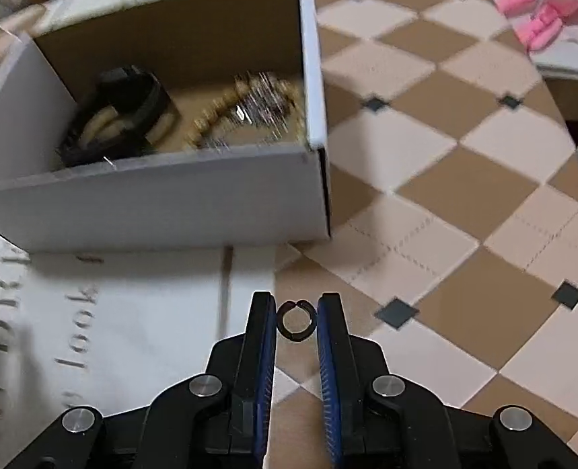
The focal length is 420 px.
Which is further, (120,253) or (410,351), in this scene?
(120,253)

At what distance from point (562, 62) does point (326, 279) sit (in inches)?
25.36

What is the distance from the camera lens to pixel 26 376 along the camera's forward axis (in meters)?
0.179

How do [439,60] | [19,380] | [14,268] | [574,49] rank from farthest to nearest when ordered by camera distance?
1. [574,49]
2. [439,60]
3. [14,268]
4. [19,380]

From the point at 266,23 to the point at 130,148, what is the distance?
0.347ft

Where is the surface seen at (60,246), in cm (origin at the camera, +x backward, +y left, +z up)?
(-20.1, 12.4, -0.8)

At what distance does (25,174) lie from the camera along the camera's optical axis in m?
0.209

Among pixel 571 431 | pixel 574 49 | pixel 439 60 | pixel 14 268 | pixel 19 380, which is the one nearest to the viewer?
pixel 571 431

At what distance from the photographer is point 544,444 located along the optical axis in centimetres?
5.4

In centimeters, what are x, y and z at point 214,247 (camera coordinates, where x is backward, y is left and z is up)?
(-19.9, 3.6, -0.7)

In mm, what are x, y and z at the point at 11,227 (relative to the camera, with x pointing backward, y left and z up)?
(-181, 144, 1)

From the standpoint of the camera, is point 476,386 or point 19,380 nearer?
point 476,386

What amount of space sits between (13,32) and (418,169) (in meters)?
0.446

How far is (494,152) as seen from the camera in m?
0.201

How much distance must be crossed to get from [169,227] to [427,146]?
13.7 cm

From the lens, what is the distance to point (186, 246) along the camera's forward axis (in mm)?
198

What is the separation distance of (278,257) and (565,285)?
0.454 ft

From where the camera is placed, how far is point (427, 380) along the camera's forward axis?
0.519 ft

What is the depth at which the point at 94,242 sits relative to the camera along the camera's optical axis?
0.196 m

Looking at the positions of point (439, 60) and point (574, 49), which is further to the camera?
point (574, 49)

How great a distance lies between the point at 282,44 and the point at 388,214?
11.8 cm

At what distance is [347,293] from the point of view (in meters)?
0.181

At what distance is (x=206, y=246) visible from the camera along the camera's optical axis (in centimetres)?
19.8
